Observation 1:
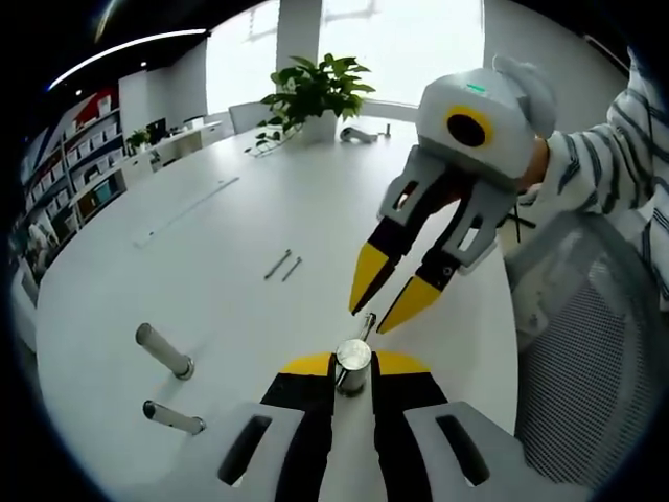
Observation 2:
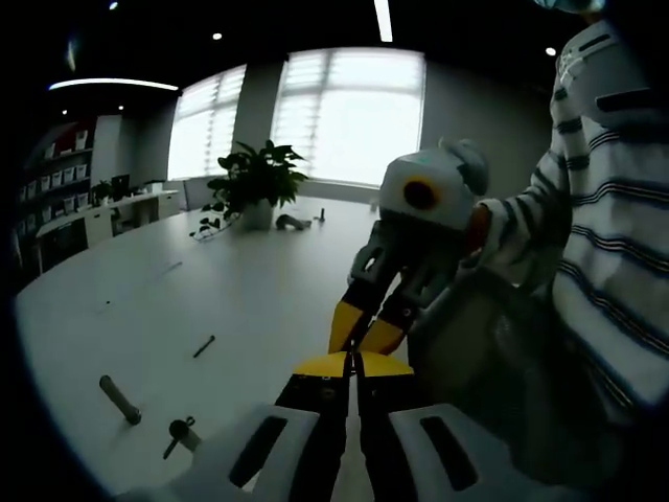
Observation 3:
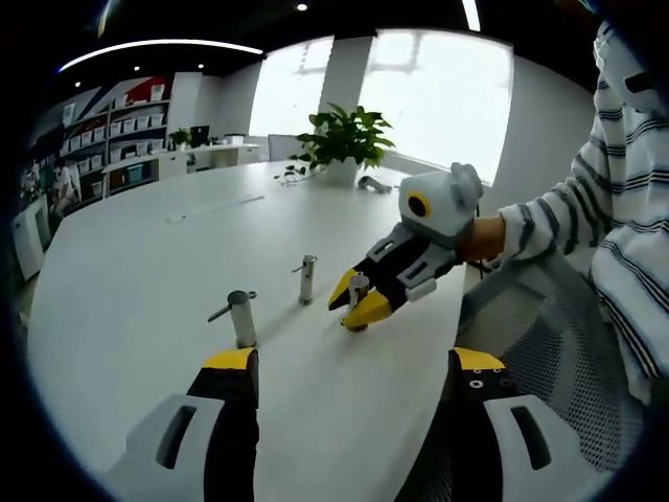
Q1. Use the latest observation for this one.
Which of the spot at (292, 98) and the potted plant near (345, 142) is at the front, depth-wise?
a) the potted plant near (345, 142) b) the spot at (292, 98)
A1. a)

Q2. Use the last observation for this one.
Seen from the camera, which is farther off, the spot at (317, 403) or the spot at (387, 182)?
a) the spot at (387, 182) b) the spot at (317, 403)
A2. a)

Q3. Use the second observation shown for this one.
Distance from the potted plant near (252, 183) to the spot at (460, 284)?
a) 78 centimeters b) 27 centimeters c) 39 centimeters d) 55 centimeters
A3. a)

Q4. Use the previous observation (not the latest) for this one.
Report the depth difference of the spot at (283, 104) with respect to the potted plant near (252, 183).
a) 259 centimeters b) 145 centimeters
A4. b)

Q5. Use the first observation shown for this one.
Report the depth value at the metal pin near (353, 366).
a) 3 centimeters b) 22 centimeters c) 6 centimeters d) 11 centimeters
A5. d)

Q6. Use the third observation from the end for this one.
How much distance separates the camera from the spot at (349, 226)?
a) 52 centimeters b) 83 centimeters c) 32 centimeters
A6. c)

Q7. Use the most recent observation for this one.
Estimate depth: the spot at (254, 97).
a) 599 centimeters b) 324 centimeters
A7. b)

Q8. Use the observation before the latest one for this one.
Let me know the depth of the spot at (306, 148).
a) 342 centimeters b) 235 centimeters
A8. b)

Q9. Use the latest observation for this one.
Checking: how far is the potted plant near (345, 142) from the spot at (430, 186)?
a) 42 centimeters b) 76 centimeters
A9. b)

